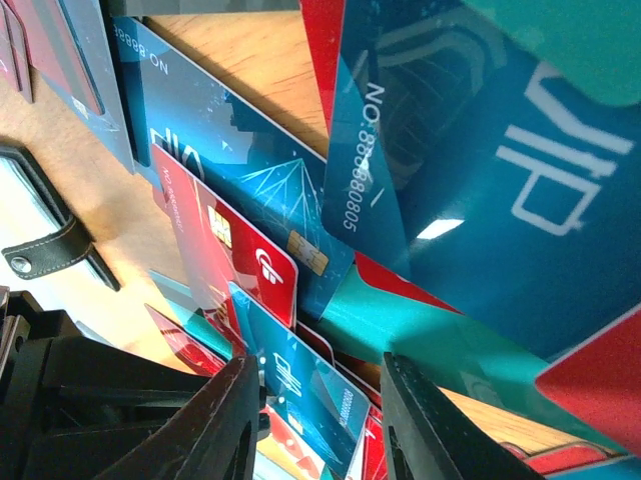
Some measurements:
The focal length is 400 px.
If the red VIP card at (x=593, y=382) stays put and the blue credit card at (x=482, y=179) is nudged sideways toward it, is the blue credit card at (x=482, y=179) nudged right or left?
right
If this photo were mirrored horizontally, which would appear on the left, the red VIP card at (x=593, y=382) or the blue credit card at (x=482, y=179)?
the red VIP card
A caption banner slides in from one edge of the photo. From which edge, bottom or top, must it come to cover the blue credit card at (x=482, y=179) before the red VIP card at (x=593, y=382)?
top
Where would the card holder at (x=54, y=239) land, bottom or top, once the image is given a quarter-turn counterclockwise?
bottom
